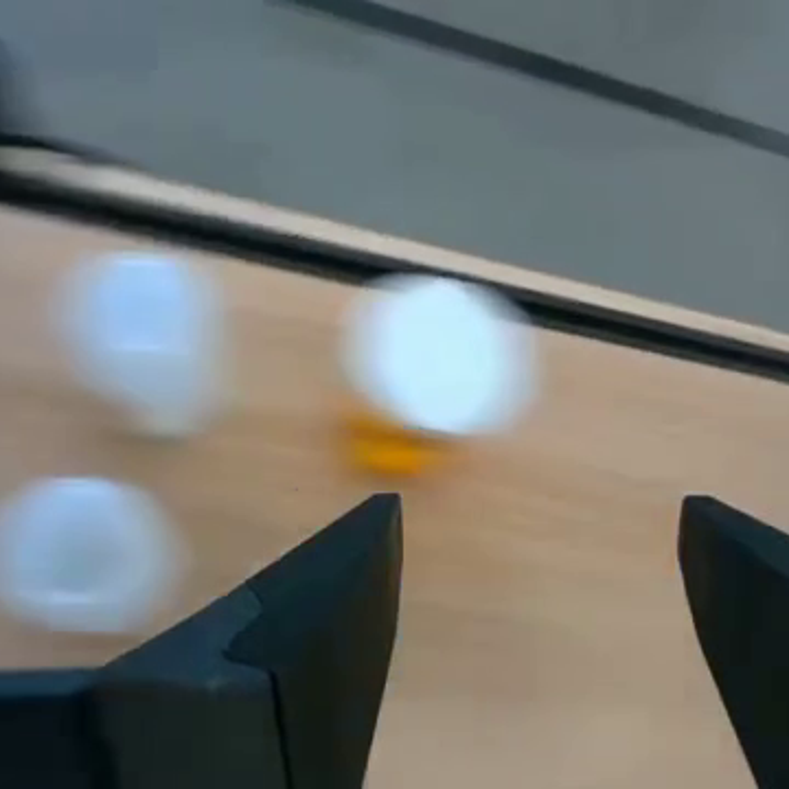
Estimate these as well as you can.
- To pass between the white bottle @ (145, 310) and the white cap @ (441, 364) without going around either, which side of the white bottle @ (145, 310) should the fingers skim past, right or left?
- right
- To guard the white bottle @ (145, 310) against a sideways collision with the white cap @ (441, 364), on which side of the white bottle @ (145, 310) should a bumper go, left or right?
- right
